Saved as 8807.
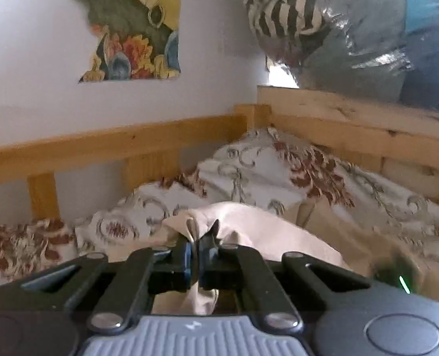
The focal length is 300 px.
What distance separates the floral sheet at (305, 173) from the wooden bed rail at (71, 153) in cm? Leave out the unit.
41.4
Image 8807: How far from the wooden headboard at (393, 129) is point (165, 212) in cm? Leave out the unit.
47.6
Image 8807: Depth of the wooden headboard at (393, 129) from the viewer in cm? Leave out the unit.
53.7
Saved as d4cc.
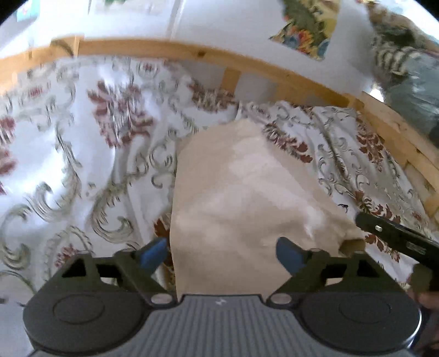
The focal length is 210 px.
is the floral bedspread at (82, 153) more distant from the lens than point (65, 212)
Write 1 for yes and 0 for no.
1
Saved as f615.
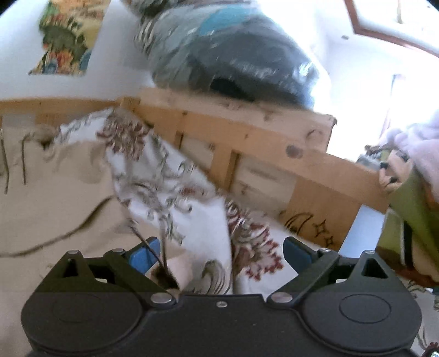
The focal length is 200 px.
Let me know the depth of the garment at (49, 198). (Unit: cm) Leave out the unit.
28.4
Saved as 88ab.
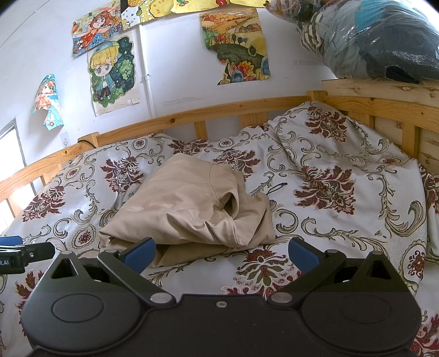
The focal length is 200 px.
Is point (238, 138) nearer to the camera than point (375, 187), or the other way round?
point (375, 187)
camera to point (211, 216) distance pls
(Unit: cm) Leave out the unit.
30.5
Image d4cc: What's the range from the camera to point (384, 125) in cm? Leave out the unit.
54.2
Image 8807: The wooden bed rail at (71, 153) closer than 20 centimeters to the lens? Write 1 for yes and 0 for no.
0
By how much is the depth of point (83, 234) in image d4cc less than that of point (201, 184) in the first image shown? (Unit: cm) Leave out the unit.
34.4
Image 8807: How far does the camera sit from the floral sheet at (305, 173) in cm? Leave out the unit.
54.6
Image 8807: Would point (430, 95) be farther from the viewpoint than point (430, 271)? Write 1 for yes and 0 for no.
1
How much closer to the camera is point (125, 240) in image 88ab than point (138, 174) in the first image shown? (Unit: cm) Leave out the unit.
27.0
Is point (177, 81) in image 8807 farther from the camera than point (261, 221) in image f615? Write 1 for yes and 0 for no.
1
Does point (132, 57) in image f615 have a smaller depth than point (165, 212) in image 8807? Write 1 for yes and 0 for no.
0
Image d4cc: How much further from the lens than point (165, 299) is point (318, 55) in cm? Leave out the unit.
52.0
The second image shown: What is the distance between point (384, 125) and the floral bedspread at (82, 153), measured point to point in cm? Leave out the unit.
87.5
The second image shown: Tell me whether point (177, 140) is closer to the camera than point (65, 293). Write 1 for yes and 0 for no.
0
